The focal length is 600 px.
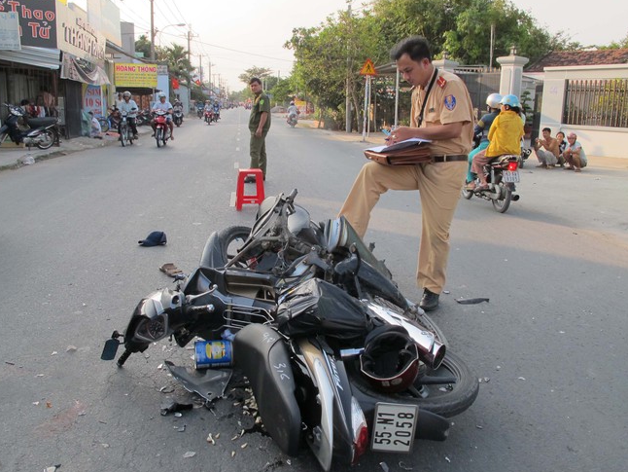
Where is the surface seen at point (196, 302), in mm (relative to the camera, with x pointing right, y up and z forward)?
(-603, -340, 3090)

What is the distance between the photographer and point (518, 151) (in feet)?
30.0

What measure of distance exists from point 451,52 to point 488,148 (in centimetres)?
2781

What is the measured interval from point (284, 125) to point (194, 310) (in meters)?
39.3

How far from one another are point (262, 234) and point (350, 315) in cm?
115

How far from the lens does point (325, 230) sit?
3.50 meters

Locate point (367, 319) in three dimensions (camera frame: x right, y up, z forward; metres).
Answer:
(0.24, -0.38, 2.72)

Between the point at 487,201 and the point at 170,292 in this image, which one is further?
the point at 487,201

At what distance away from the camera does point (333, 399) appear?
2.32 meters

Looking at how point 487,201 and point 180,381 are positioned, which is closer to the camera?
point 180,381

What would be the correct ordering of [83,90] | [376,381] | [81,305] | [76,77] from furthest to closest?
[83,90], [76,77], [81,305], [376,381]

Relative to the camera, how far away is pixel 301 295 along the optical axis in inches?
106

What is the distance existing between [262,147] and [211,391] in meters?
8.10

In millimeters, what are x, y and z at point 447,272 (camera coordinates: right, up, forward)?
(1236, -342, 5575)

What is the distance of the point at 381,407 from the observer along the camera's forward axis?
2.36m

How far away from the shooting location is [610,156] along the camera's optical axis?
1757 cm

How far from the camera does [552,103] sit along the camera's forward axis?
62.4ft

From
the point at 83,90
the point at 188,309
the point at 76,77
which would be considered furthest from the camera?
the point at 83,90

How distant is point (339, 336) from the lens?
264 cm

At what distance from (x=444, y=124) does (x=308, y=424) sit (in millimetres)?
2601

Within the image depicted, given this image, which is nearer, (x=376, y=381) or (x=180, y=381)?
(x=376, y=381)

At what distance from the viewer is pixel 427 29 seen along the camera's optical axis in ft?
120

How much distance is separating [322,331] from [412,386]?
0.53 m
